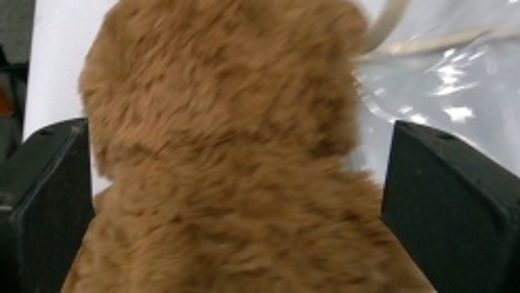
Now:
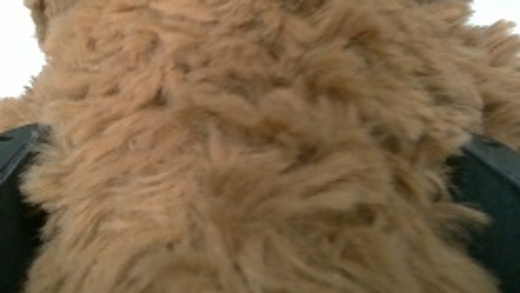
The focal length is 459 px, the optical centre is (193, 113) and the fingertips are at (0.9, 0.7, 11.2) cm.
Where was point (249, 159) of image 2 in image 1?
[216, 247]
